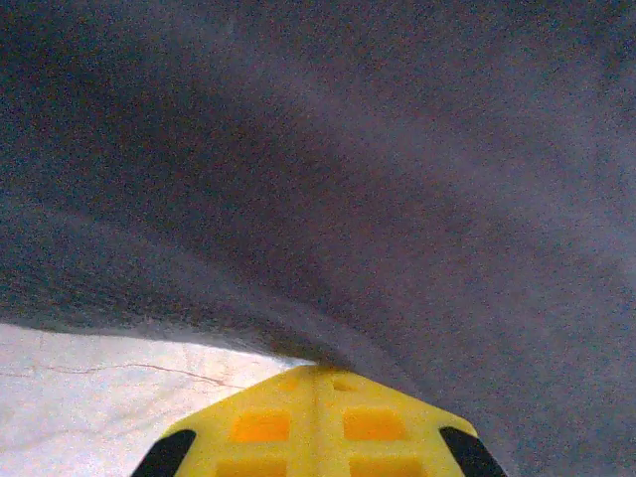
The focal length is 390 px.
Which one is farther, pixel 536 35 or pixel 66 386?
pixel 536 35

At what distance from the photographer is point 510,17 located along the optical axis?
11.8 centimetres

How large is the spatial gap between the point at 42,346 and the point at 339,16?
0.111 meters

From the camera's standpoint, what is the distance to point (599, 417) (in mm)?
182

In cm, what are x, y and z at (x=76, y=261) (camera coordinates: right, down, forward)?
(-5.5, 0.5, 8.9)

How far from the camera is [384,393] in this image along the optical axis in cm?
7.5

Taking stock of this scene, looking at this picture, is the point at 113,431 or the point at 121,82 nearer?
the point at 121,82

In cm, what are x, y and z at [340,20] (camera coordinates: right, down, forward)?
(0.7, -5.8, 10.2)

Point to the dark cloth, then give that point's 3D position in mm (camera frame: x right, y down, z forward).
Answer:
(358,169), at (13, -20, 113)

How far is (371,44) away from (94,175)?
7.9 centimetres

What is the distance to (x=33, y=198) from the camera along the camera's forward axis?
8.7cm

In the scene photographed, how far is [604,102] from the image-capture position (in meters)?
0.136

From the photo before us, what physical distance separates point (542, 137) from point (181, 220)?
12.2 centimetres

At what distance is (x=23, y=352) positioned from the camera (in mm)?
92

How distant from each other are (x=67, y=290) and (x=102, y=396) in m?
0.032

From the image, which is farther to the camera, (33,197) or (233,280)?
(233,280)

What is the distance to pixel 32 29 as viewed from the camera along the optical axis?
3.09 inches

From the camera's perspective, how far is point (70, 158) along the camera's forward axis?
88 mm
